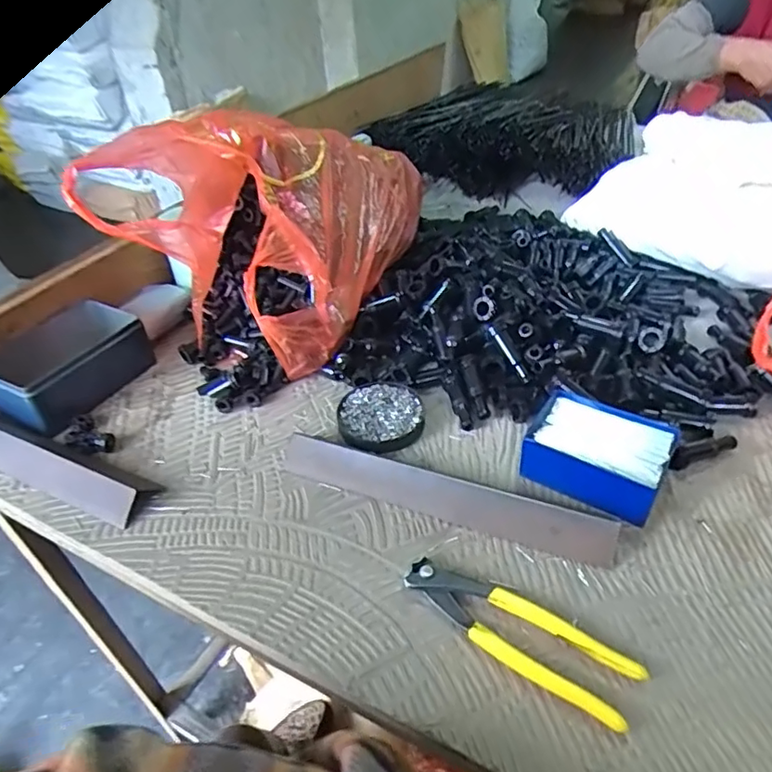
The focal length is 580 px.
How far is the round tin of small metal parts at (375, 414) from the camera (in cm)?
56.2
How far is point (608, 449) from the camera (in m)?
0.47
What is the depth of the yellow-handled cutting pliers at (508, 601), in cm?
39.1
